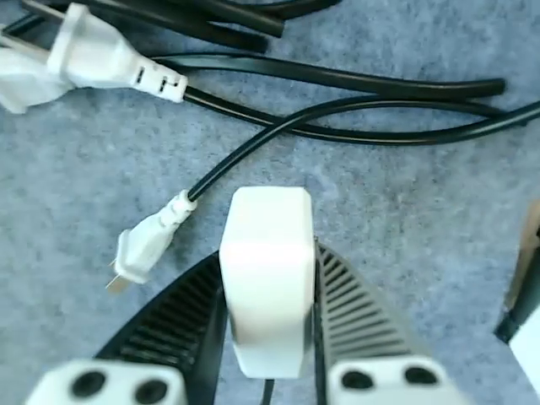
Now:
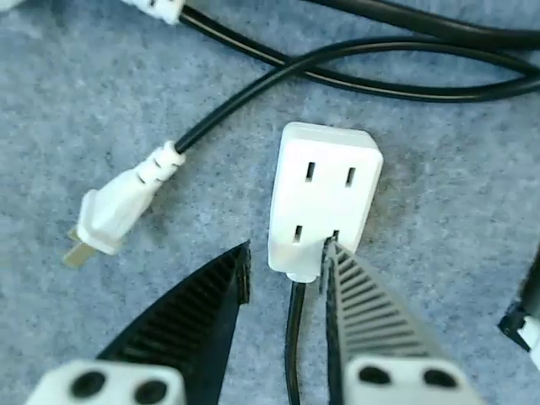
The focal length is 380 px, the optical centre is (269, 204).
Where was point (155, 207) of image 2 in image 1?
[176, 242]
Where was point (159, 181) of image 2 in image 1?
[177, 224]
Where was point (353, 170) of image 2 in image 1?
moved
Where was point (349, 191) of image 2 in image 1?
moved
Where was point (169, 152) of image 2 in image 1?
[182, 201]
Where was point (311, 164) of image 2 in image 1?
moved
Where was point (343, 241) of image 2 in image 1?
hidden
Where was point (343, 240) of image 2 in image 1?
hidden
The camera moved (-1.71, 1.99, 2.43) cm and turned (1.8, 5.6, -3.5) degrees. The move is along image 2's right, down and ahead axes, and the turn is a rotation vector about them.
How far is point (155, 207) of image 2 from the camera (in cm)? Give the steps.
In image 1: (176, 242)
Lens distortion: small
With the camera's turn undone = (176, 242) rotated by (-1.8, -5.6, 3.5) degrees = (133, 248)
Disparity in y = 248 - 207 = 41 px
Pixels from centre = 248 - 204 = 44 px
Depth = (focal length × move down - pixels from centre × move ahead) / disparity = (380 × 1.99 - 44 × 2.43) / 41 = (756.2 - 106.92) / 41 = 649.28 / 41 = 15.8 cm
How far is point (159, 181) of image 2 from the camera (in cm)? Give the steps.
In image 1: (177, 224)
Lens distortion: small
With the camera's turn undone = (177, 224) rotated by (-1.8, -5.6, 3.5) degrees = (135, 230)
Disparity in y = 230 - 181 = 49 px
Pixels from centre = 230 - 204 = 26 px
Depth = (focal length × move down - pixels from centre × move ahead) / disparity = (380 × 1.99 - 26 × 2.43) / 49 = (756.2 - 63.18) / 49 = 693.02 / 49 = 14.1 cm
